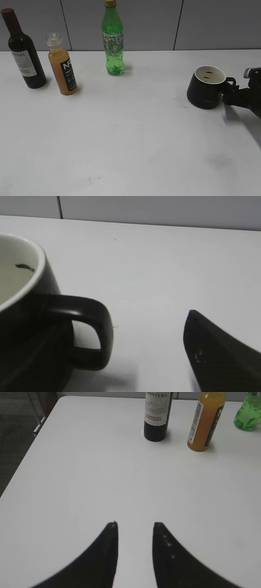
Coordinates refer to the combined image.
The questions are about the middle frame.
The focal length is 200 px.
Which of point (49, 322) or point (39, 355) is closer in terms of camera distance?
point (39, 355)

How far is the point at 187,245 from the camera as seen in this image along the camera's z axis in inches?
11.68

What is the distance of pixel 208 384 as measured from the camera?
0.093m

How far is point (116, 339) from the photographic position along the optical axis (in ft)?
0.564

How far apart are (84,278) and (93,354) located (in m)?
0.118

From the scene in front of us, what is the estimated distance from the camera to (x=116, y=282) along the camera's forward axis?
22.7 cm

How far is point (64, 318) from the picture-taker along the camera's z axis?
3.88 inches

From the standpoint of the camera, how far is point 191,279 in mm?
238

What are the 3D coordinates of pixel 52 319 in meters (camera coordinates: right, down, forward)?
(-0.039, 0.016, 0.099)

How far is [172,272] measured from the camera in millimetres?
246

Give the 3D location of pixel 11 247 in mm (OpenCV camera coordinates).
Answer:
(-75, -24, 125)

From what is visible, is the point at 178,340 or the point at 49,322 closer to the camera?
the point at 49,322

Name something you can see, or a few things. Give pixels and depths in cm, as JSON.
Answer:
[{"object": "mug", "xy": [24, 319], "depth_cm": 8.8}]

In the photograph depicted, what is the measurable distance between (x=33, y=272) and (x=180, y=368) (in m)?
0.127

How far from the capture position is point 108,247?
0.282m

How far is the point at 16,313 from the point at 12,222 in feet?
0.989

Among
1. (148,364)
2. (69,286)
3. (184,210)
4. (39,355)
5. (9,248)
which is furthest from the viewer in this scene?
(184,210)
